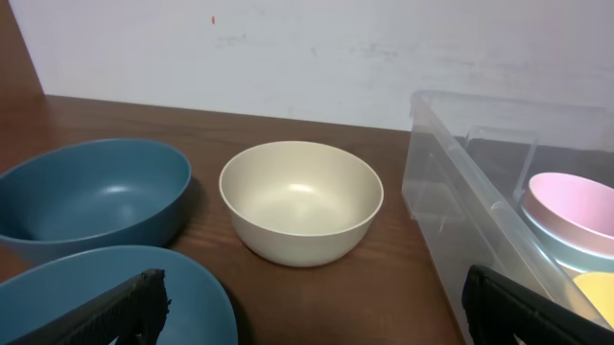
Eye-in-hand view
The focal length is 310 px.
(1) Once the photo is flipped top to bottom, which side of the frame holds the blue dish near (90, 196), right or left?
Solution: left
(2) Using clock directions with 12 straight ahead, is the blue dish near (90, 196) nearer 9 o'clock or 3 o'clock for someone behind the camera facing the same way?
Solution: 9 o'clock
